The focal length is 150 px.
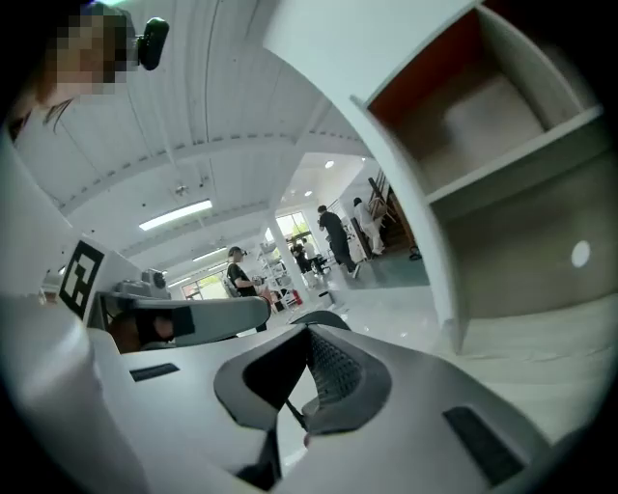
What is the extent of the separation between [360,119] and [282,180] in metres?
2.869

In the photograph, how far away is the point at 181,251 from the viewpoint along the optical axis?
326.6cm

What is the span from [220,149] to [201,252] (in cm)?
339.4

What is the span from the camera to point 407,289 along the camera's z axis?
1.527 m

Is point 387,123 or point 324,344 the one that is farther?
point 387,123

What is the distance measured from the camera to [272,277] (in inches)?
149.94

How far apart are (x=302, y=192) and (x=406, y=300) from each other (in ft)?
12.765

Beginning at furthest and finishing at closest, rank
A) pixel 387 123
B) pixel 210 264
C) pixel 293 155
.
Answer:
pixel 210 264
pixel 293 155
pixel 387 123

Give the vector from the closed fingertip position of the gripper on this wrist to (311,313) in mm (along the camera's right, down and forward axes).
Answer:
(18, 268, 601)

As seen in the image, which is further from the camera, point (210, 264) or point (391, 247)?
point (210, 264)

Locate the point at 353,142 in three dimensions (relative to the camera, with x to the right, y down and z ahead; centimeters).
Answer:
(99.0, -240.1, 273.0)

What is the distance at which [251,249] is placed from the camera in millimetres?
4360

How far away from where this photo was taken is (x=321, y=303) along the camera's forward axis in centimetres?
298.9

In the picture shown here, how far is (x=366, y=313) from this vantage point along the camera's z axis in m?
1.920

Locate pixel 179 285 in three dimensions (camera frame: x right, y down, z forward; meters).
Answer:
(-4.374, 1.175, 3.866)

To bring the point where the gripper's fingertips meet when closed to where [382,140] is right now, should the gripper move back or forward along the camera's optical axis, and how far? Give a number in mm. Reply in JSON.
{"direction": "forward", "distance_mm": 109}

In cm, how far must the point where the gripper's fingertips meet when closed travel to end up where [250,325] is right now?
4.7

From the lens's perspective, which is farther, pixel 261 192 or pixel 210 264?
pixel 210 264

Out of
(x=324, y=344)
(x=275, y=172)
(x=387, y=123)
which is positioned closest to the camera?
(x=324, y=344)

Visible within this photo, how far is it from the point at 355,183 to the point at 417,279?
12.127 feet

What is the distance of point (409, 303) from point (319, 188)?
13.474ft

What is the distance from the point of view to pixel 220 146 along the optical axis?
1.457m

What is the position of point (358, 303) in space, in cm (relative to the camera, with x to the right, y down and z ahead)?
(82.3, 89.0, 228.3)

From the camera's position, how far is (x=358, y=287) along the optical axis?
7.625 feet

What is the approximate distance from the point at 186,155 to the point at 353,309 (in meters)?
3.161

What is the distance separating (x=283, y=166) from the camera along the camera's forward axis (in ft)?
8.101

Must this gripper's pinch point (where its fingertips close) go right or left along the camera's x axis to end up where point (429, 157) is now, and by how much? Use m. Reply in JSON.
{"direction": "right", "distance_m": 0.286}
